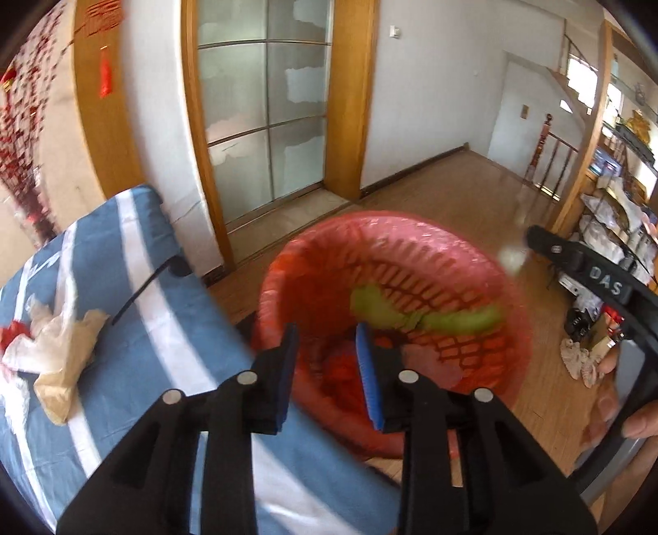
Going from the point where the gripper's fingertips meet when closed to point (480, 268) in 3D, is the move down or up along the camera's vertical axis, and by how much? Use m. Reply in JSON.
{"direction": "up", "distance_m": 0.035}

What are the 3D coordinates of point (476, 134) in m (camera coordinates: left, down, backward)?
(-2.402, -2.163, -3.118)

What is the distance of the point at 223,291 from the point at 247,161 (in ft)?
2.317

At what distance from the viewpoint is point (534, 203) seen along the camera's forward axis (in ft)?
7.213

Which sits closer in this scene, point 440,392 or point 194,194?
point 440,392

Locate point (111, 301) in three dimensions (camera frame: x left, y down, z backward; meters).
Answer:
(0.222, 0.033, -0.186)

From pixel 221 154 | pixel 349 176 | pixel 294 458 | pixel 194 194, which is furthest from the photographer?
pixel 349 176

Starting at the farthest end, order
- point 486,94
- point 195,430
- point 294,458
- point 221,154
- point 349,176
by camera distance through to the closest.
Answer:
point 486,94 > point 349,176 > point 221,154 > point 294,458 > point 195,430

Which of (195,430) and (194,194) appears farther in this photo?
(194,194)

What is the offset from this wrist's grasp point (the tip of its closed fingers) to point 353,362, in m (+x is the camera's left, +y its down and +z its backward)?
(-0.036, 0.096, -0.204)

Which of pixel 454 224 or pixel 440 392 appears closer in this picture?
pixel 440 392

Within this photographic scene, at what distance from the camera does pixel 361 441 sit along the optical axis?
0.457 feet

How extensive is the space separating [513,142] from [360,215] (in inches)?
201.55

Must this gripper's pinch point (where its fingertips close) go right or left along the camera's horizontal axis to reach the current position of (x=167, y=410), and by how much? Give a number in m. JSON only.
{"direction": "left", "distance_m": 0.047}

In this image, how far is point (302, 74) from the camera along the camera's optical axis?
1114 mm

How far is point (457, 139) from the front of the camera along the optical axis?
256.4 centimetres

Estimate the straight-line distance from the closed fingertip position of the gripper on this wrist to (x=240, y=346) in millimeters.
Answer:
83

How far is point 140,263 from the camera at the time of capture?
22.3cm

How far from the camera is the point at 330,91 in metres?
1.276

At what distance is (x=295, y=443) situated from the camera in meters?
0.130

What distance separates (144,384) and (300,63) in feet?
5.010

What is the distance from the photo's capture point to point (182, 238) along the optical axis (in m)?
0.903

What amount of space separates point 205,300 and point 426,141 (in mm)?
2416

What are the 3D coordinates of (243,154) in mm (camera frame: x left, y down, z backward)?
(448, -613, -1200)

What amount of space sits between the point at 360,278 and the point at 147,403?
312mm

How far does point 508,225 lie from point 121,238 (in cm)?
238.8

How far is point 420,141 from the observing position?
1.925 m
